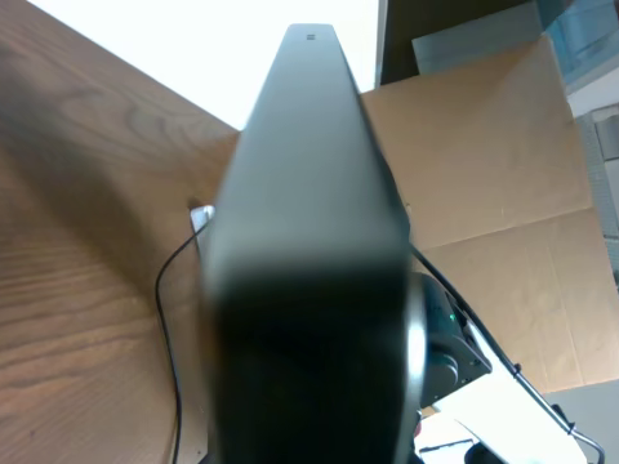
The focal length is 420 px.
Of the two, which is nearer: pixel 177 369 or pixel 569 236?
pixel 177 369

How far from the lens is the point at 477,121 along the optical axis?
0.99 m

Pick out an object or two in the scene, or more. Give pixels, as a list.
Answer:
- phone (312, 259)

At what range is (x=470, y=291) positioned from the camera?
101.2 centimetres

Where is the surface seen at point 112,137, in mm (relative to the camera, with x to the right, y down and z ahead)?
(-232, -112, 499)

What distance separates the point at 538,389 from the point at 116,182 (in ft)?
3.38

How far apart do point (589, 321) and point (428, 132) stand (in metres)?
0.59

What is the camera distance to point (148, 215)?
21.13 inches

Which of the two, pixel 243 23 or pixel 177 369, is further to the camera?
pixel 243 23

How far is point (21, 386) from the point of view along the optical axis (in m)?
0.30

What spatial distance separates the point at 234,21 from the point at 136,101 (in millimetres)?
172

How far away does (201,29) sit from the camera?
554 millimetres

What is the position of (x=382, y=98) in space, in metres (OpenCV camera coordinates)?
(0.181, -0.331, 1.033)

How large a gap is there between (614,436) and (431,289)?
400.5 centimetres

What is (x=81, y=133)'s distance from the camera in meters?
0.44

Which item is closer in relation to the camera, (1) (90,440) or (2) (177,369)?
(1) (90,440)

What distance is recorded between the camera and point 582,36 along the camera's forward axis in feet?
10.04

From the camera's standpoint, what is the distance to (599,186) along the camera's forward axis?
9.492 feet
